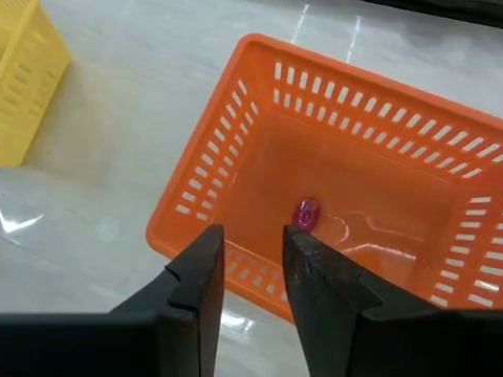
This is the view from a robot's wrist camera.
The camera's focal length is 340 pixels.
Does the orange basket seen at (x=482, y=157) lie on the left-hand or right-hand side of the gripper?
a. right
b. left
a
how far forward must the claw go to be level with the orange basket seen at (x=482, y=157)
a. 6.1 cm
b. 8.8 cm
a
